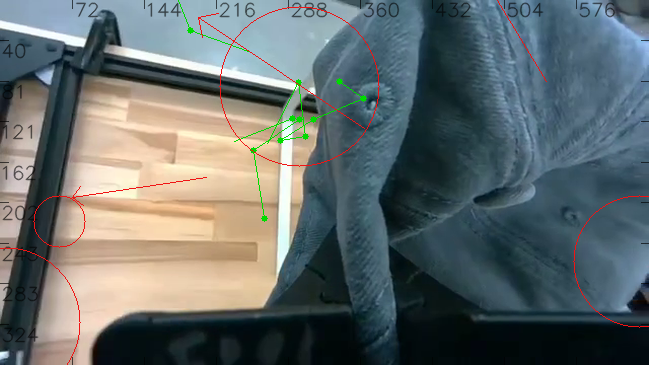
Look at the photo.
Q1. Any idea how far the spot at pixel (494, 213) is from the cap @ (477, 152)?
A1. Approximately 3.1 inches.

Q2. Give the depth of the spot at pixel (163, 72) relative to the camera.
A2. Approximately 16.4 inches.

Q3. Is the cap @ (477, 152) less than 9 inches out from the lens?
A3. Yes.

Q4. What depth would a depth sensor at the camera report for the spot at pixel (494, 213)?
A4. Approximately 6.4 inches.

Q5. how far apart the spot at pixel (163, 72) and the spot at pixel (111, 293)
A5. Approximately 10.6 inches.

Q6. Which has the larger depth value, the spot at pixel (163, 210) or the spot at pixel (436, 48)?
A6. The spot at pixel (163, 210).

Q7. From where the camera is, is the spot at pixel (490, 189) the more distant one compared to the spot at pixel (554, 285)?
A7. No.

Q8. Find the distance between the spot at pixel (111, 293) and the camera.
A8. Approximately 13.4 inches.

